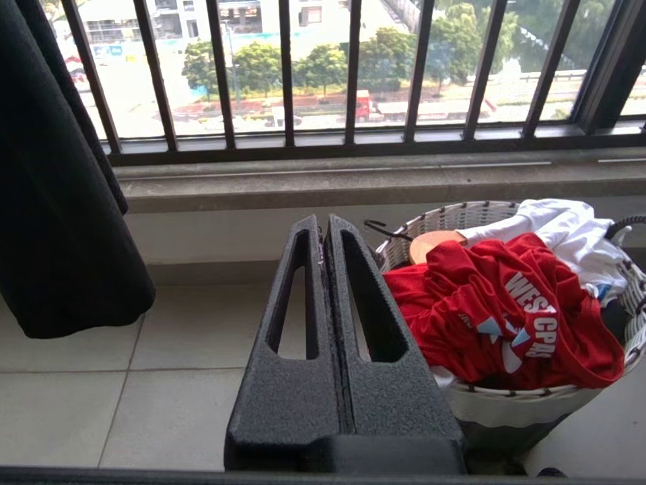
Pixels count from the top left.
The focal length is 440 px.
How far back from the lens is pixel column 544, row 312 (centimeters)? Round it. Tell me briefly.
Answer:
The camera is separated from pixel column 544, row 312 by 51 cm.
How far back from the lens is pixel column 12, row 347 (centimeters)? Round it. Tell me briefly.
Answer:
The camera is separated from pixel column 12, row 347 by 91 cm.
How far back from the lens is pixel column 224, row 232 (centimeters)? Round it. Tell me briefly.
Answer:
The camera is separated from pixel column 224, row 232 by 96 cm.
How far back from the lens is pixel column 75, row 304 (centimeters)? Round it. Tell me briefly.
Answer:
The camera is separated from pixel column 75, row 304 by 33 cm.
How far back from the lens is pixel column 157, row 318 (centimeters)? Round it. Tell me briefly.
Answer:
The camera is separated from pixel column 157, row 318 by 98 cm.
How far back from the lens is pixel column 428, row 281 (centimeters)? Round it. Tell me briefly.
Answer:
The camera is separated from pixel column 428, row 281 by 57 cm.
